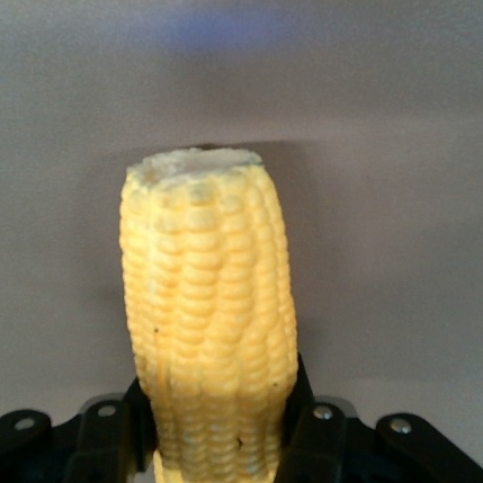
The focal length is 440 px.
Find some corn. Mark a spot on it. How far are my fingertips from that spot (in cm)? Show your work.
Where the fingertips would meet: pixel (228, 376), depth ≈ 16.4 cm
Corn: pixel (203, 239), depth ≈ 9.7 cm
Forward = object depth - fingertip depth = 9.7 - 16.4 = -6.7 cm
Right of the fingertips ≈ -0.1 cm
Down from the fingertips ≈ -5.5 cm
Distance = √(forward² + right² + down²) = √((-6.7)² + (-0.1)² + (-5.5)²) = 8.7 cm
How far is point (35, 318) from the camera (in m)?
0.156
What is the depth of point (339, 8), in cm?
11.1
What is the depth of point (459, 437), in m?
0.178
